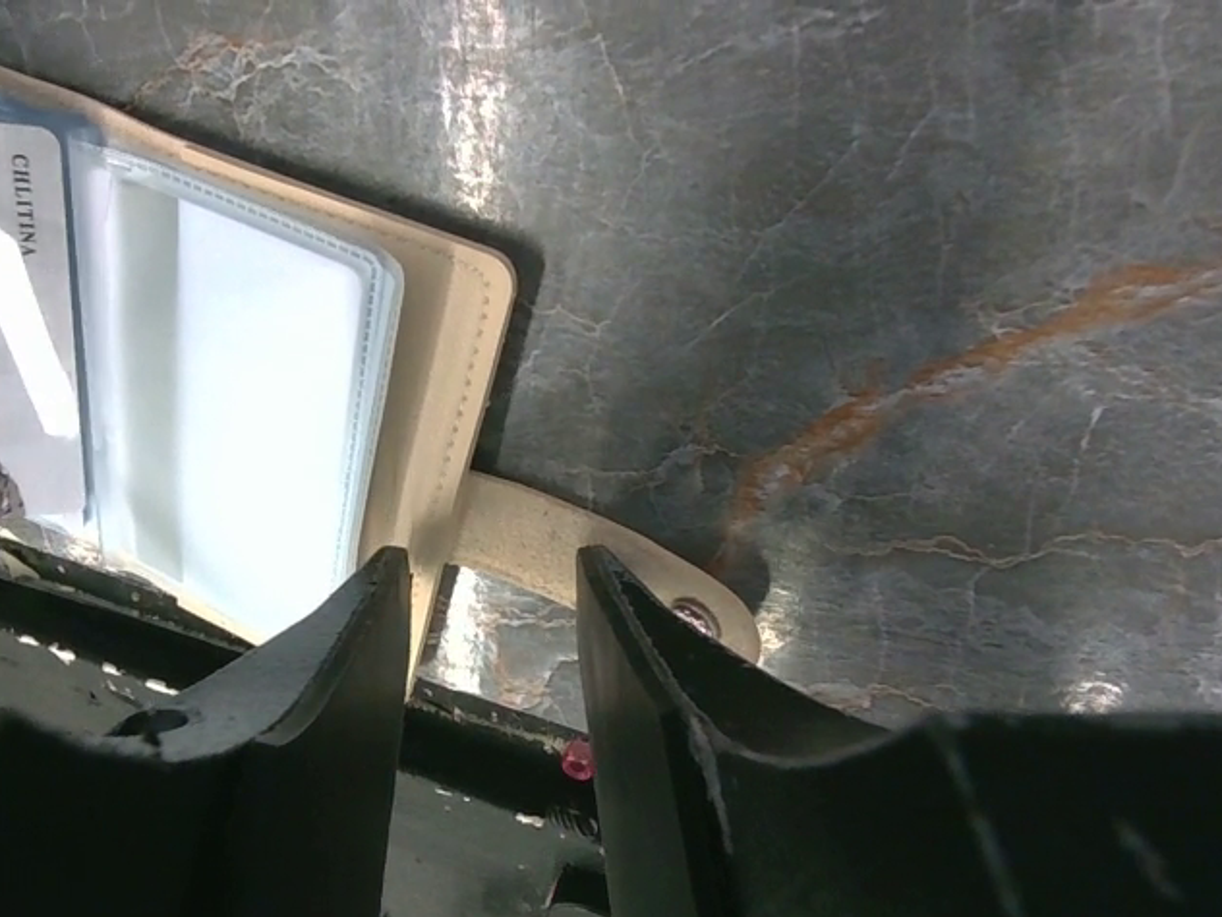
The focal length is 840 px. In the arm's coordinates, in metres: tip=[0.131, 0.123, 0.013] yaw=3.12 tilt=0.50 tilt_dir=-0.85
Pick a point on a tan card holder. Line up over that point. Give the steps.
Tan card holder: at (466, 521)
Spot straight below the gripper: (508, 541)
Gap right in the picture ≈ -0.008 m
Gap up in the picture ≈ 0.003 m
Picture right, in the arm's axes = (cos(yaw), sin(yaw)) = (cos(3.12), sin(3.12)) = (-1.000, 0.022)
Picture up, in the arm's axes = (-sin(yaw), cos(yaw)) = (-0.022, -1.000)
Move = gap right × picture right + gap up × picture up = -0.008 × (-1.000, 0.022) + 0.003 × (-0.022, -1.000) = (0.008, -0.003) m
New position = tip + move = (0.131, 0.123) + (0.008, -0.003) = (0.139, 0.120) m
Distance to move = √(0.008² + (-0.003)²) = 0.009 m
Lined up before moving (within 0.02 m)? 0.009 < 0.02, so yes
